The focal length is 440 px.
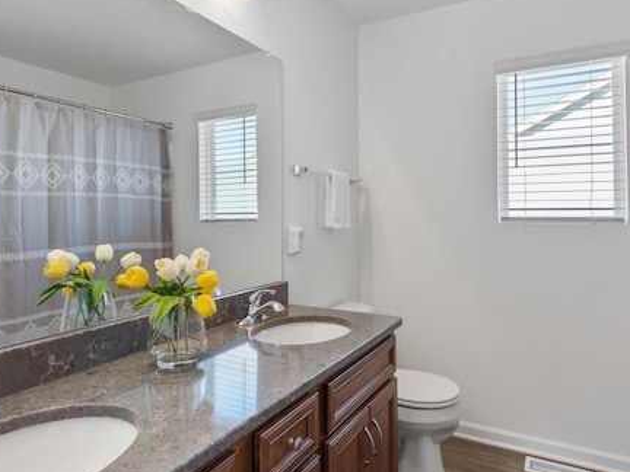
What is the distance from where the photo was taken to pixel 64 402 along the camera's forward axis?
97cm

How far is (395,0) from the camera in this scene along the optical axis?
2.36m

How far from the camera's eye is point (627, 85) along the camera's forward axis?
202cm

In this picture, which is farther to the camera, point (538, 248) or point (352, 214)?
point (352, 214)

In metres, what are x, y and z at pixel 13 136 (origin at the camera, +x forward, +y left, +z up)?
(1.06, 0.71, 0.24)

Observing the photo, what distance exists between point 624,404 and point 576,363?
0.26 m

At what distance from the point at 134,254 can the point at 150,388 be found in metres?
0.42

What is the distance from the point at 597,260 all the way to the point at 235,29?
1.98 metres

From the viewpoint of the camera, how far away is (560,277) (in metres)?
2.23

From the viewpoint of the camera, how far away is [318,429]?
1.24 metres

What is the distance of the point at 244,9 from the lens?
1769 mm

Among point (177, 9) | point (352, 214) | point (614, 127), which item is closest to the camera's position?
point (177, 9)

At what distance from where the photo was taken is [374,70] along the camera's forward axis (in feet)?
8.70

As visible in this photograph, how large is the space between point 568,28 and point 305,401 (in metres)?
2.18

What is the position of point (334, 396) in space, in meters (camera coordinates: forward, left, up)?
(1.29, -0.06, -0.45)

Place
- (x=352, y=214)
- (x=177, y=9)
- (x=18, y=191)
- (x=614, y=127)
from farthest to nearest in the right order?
(x=352, y=214) > (x=614, y=127) > (x=177, y=9) > (x=18, y=191)

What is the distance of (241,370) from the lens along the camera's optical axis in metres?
1.20

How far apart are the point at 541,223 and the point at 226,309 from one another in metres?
1.63

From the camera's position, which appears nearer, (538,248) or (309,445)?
(309,445)

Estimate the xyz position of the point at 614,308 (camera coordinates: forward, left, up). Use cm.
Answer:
(212, -145, -34)

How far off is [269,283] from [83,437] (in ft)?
3.51

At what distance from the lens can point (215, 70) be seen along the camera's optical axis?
1638 mm

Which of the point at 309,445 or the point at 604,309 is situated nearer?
the point at 309,445
